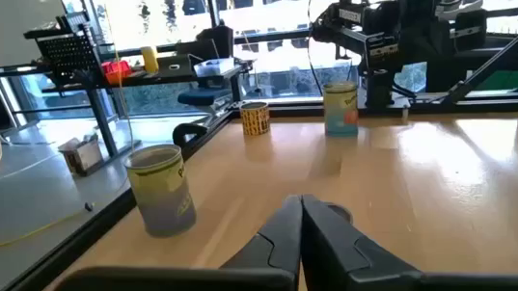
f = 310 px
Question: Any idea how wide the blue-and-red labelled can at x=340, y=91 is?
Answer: 6.3 centimetres

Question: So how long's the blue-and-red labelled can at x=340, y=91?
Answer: 10.3 centimetres

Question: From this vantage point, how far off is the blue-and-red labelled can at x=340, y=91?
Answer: 58.5 centimetres

